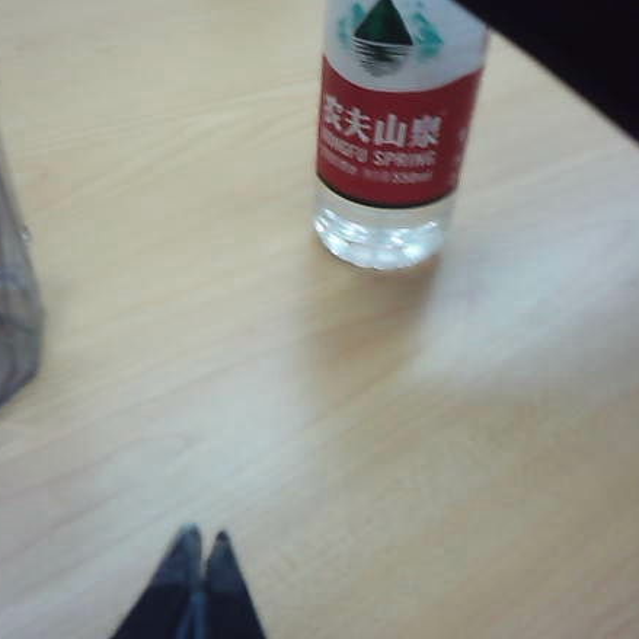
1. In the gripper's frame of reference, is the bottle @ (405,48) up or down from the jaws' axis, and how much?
Move 42 millimeters up.
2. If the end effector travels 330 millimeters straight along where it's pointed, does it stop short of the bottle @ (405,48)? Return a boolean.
False
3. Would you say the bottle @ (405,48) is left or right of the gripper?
I'd say right.
